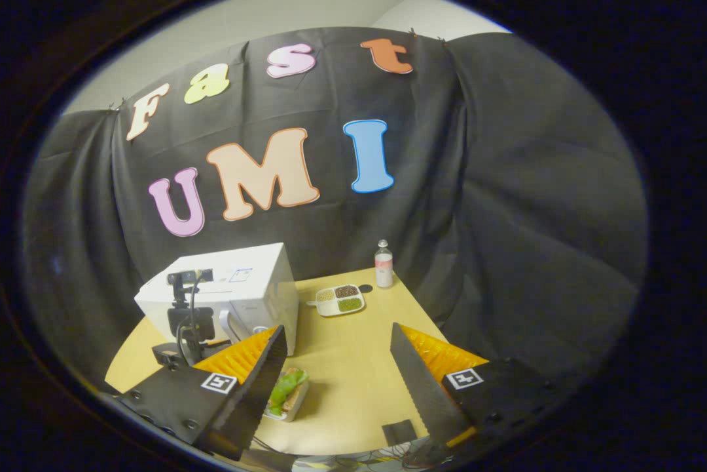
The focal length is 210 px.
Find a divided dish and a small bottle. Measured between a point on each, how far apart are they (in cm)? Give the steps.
Divided dish: at (340, 300), depth: about 68.2 cm
Small bottle: at (383, 265), depth: about 68.9 cm
Difference in the image plane: about 19.7 cm
Depth difference = 68.9 - 68.2 = 0.7 cm
Straight-line distance = sqrt(difference in the image plane^2 + depth difference^2) = sqrt(19.7^2 + 0.7^2) = 19.7 cm
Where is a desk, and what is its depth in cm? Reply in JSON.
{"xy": [355, 367], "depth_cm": 42.7}
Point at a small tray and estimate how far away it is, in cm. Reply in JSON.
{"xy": [288, 393], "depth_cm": 28.0}
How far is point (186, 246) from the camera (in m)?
0.746
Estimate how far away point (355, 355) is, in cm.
46.5
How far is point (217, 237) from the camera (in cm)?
74.1
